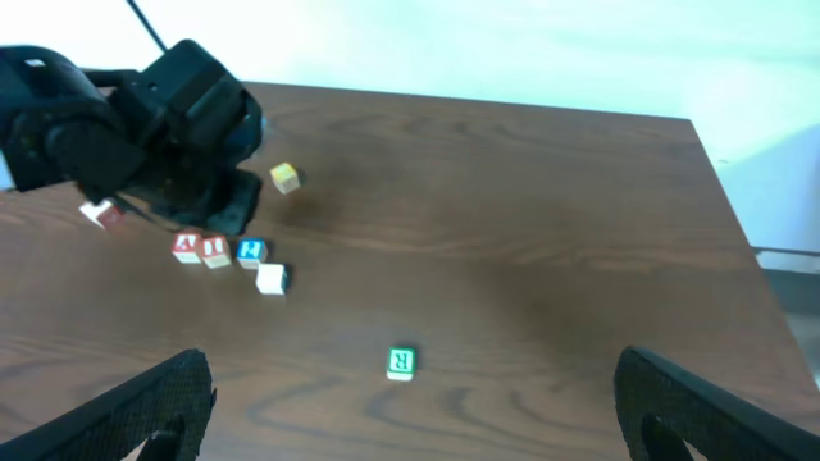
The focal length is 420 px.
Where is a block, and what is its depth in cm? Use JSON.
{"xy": [402, 354], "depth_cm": 49.4}
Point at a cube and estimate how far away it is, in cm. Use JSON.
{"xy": [188, 238], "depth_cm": 55.9}
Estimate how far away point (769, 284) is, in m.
0.610
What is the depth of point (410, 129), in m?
0.739
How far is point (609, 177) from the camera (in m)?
0.706
